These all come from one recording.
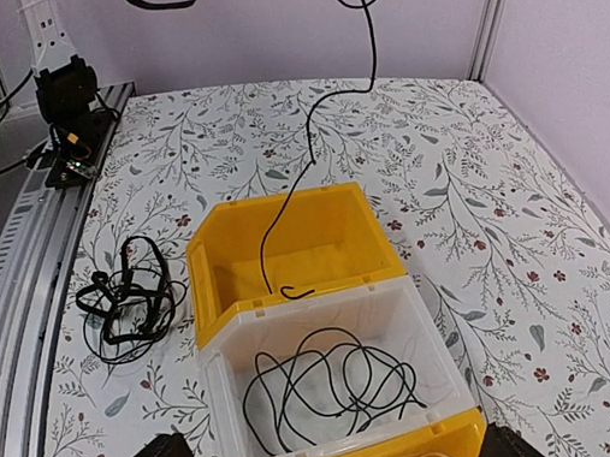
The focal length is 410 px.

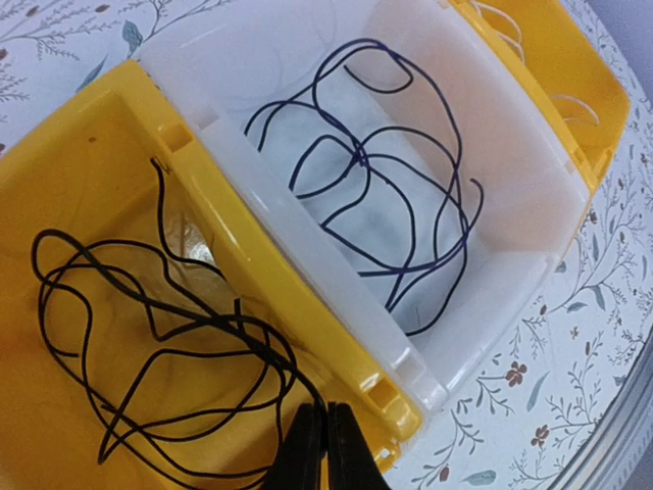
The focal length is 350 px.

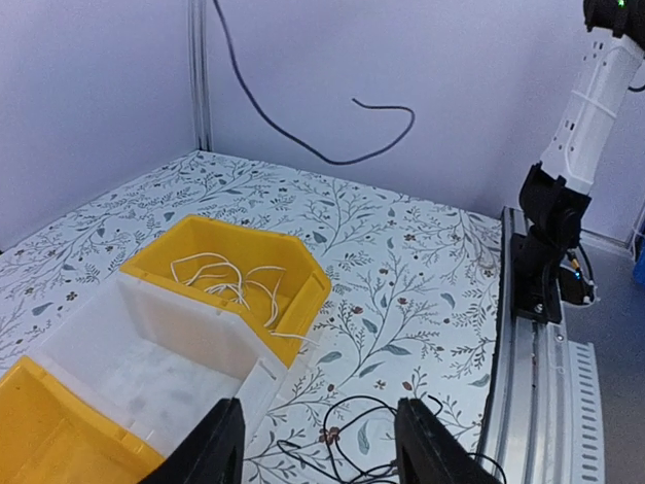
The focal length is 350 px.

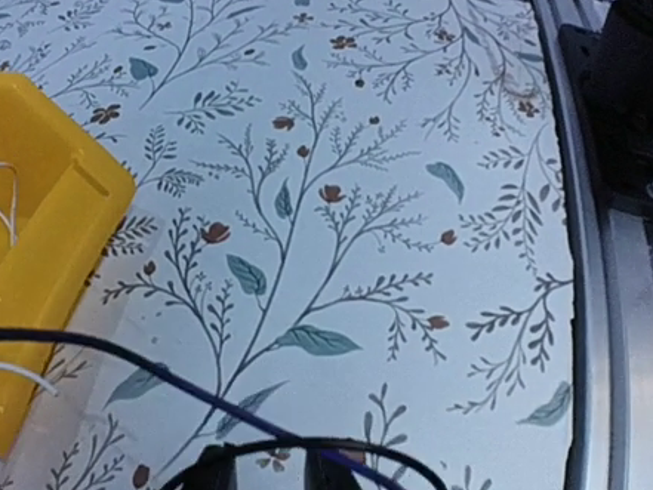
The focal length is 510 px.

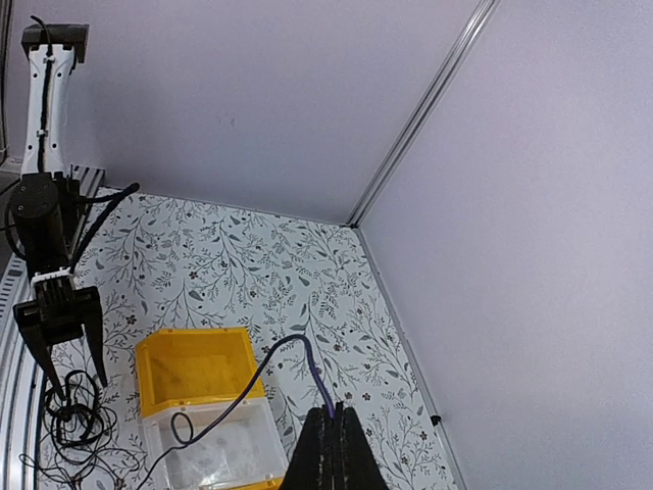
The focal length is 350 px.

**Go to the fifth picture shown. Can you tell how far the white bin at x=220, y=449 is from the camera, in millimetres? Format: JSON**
{"value_mm": 438}

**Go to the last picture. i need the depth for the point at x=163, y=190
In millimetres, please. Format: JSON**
{"value_mm": 834}

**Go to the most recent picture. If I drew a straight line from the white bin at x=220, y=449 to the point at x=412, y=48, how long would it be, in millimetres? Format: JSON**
{"value_mm": 892}

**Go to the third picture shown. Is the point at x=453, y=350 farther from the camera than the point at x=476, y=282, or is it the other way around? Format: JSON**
{"value": "point at x=476, y=282"}

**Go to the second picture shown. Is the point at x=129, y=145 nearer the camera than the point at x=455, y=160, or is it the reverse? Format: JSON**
{"value": "point at x=129, y=145"}

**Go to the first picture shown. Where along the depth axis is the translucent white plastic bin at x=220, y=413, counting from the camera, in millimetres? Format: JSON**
{"value_mm": 280}

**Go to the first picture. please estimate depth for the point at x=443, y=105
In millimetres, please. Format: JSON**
{"value_mm": 690}

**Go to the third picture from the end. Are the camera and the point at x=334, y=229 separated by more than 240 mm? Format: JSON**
{"value": true}

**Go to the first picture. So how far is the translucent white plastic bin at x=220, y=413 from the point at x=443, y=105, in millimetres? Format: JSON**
{"value_mm": 629}

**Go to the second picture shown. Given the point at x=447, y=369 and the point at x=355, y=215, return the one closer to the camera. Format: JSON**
{"value": "point at x=447, y=369"}

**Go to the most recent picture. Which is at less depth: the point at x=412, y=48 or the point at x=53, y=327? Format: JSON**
{"value": "point at x=53, y=327"}

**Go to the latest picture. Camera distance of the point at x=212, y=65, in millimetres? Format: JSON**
{"value_mm": 649}

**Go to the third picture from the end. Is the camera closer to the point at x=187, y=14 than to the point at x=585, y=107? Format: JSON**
{"value": false}

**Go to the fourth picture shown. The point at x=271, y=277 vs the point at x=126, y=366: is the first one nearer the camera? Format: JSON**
{"value": false}

